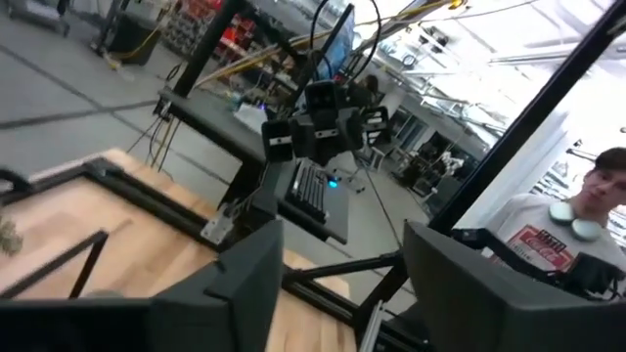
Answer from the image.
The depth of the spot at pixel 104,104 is 291 centimetres.
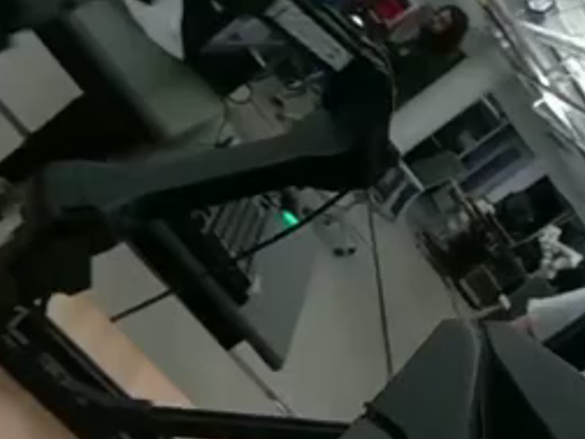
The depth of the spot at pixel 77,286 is 69 centimetres.
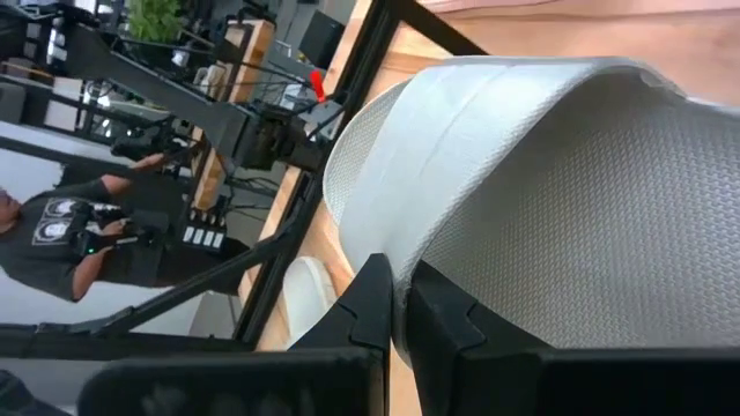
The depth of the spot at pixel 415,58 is 46 centimetres.
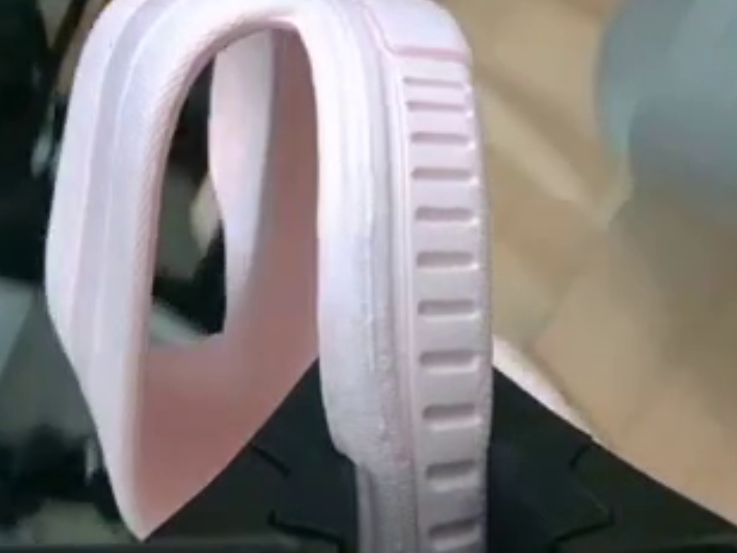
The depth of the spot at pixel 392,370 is 7 centimetres.
